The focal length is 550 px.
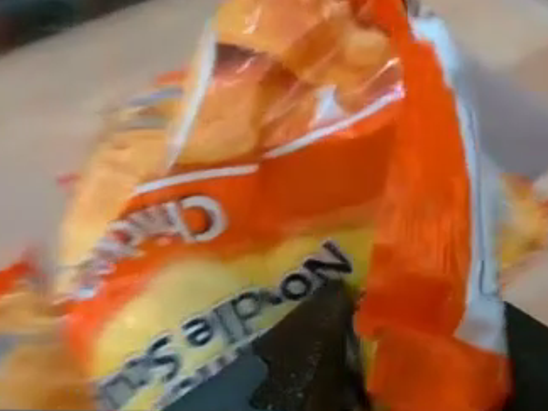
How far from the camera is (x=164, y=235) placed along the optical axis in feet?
0.365

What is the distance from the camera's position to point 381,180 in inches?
3.80

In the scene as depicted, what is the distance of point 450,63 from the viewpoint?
9.2 cm

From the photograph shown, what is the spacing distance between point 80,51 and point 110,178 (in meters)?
0.127

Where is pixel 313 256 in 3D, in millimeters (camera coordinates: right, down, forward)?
(8, 9, 103)

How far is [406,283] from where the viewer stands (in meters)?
0.081

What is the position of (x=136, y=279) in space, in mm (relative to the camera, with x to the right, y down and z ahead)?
(-27, 15, 112)

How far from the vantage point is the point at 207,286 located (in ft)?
0.354

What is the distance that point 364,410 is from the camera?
3.53 inches

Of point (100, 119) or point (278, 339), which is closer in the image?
point (278, 339)

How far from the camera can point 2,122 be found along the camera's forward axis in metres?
0.221

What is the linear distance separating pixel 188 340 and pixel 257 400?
4.7 centimetres

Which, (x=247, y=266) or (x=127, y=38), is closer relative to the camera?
(x=247, y=266)

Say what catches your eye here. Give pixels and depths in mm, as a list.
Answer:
- orange Maruchan packet (290,164): 103 mm

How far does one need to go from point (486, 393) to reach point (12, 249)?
0.178m

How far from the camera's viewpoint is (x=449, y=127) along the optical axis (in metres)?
0.087

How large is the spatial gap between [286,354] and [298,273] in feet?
0.102
